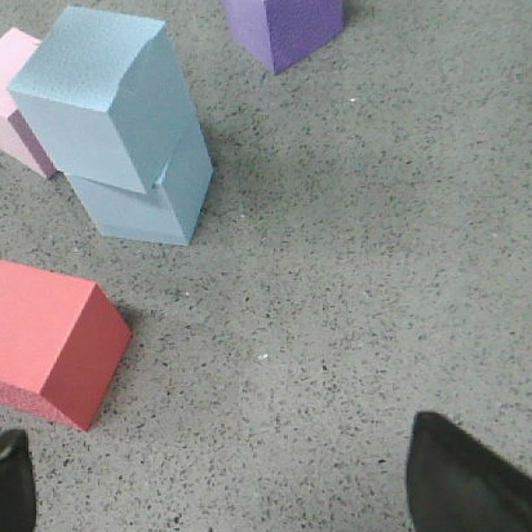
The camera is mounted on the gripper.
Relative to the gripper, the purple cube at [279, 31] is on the right.
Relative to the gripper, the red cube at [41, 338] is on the left.
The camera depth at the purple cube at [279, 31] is 42.1 cm.
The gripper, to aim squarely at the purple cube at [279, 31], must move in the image up.
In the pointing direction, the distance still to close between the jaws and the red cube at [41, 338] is 18.2 cm.
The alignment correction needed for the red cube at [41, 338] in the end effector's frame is 8.8 cm to the left and 5.7 cm down.
